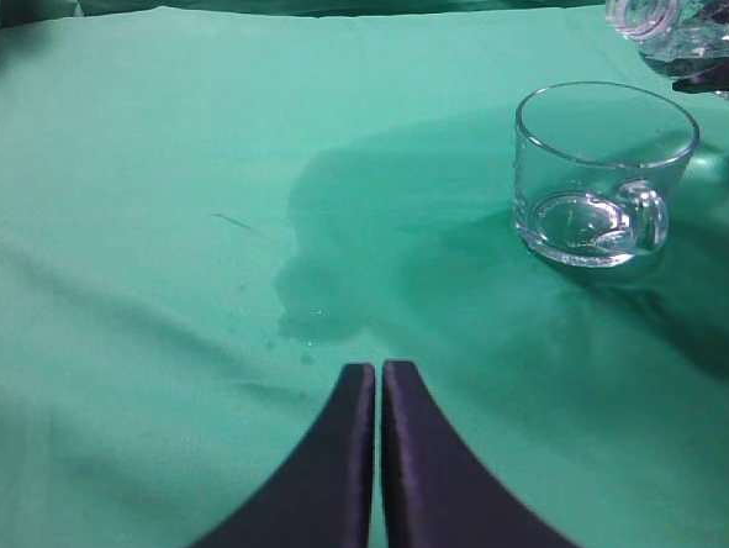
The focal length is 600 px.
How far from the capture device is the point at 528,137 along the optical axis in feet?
0.98

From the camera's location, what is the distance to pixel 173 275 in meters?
0.34

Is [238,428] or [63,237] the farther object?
[63,237]

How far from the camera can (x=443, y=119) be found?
45.0cm

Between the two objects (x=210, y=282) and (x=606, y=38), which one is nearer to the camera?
(x=210, y=282)

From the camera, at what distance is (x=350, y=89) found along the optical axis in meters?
0.49

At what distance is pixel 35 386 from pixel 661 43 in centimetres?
34.2

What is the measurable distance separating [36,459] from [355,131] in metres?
0.29

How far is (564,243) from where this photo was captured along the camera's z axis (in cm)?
32.2

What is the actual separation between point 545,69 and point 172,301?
0.36m

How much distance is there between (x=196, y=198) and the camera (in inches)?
15.31

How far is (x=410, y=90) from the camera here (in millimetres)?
484

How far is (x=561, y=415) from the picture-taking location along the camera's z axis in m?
0.26

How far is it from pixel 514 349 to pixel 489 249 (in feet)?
0.24

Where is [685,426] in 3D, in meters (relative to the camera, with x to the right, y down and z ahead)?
(0.131, 0.062, 0.253)

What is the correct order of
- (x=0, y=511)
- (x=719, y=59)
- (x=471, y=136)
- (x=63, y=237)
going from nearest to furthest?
(x=0, y=511)
(x=719, y=59)
(x=63, y=237)
(x=471, y=136)

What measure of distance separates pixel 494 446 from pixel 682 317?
12.1 centimetres

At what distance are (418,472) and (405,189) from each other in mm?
318

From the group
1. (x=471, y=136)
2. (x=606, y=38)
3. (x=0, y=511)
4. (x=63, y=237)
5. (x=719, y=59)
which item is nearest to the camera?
(x=0, y=511)

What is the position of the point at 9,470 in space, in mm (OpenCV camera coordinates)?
(-146, 80, 256)

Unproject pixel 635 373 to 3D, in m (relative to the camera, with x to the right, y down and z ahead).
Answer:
(0.121, 0.044, 0.274)

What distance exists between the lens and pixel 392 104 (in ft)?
1.54

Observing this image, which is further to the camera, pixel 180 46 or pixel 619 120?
pixel 180 46
